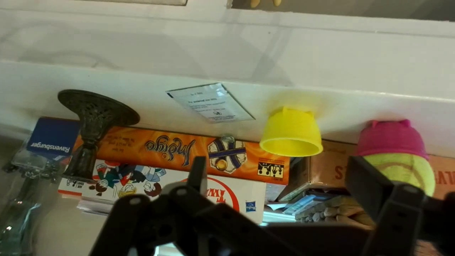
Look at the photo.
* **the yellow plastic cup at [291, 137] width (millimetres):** 53
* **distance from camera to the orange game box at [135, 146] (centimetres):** 36.2
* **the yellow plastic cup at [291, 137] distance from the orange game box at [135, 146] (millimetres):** 229
